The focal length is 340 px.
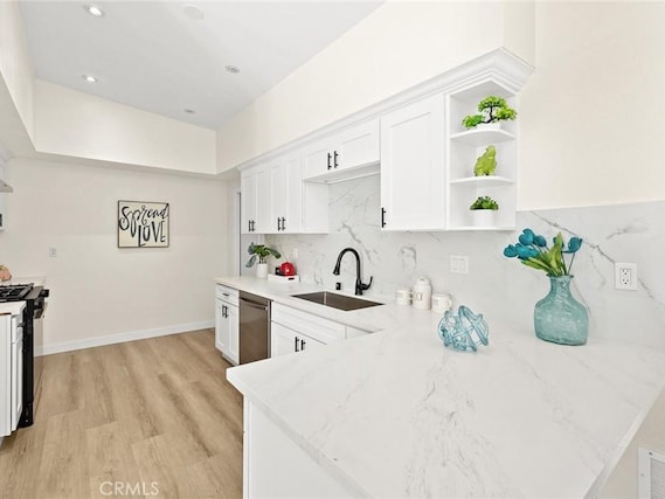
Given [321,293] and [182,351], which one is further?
[182,351]

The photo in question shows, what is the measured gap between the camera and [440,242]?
230 cm

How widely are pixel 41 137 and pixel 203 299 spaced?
277 cm

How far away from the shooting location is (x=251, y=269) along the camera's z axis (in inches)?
187

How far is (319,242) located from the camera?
133 inches

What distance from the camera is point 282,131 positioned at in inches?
125

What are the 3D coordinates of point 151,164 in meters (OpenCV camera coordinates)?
(-2.28, -1.07, 4.17)

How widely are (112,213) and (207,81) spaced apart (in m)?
2.24

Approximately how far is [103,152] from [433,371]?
14.0ft

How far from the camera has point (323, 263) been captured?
3.33 m

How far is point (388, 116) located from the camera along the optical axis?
2206 mm

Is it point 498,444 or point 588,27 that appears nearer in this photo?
point 498,444

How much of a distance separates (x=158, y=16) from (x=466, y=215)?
255 centimetres

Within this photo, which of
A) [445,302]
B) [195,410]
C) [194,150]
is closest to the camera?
[445,302]

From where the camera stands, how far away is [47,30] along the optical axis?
2644 millimetres

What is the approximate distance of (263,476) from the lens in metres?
1.04

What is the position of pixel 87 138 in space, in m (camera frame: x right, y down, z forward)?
(-2.76, -1.25, 3.70)

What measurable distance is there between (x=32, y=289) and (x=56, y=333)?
1479 mm

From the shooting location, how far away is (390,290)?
263cm

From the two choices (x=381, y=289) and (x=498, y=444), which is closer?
(x=498, y=444)

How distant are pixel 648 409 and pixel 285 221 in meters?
2.77

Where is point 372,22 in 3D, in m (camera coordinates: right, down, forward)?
(0.26, -1.51, 2.28)

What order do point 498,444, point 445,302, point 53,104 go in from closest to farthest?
point 498,444
point 445,302
point 53,104
